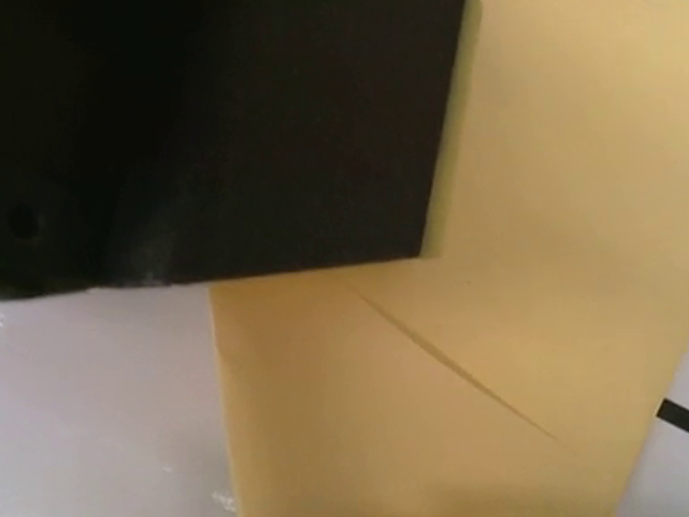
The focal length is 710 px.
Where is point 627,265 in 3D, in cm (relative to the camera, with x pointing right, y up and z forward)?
(5.3, -0.2, 13.6)

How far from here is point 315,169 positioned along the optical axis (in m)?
0.067

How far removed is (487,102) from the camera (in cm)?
14.8

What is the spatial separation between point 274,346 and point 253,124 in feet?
0.239

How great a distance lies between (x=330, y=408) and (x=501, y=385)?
3.1cm

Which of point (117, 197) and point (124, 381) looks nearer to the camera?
point (117, 197)

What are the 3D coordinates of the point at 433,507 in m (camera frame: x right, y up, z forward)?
(0.015, -0.042, 0.119)

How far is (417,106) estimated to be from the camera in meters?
0.080

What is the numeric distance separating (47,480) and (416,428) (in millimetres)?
65

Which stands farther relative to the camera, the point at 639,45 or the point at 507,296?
the point at 639,45

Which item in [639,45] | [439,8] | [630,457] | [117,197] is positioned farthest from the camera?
[639,45]

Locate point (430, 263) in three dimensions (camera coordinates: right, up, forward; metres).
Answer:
(0.016, -0.001, 0.135)

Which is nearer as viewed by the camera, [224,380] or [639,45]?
[224,380]

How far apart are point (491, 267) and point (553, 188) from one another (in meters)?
0.021

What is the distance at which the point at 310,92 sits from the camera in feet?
0.218

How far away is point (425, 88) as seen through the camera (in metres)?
0.081

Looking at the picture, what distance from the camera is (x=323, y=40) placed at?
0.067 metres

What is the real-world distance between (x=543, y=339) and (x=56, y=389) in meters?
0.089

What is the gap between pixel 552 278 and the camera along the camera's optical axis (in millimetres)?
134

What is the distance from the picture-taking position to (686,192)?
14.3 cm

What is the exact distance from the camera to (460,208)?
0.458 feet

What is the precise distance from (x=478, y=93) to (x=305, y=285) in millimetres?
55

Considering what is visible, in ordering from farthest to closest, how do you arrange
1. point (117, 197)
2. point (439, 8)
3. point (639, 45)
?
point (639, 45)
point (439, 8)
point (117, 197)
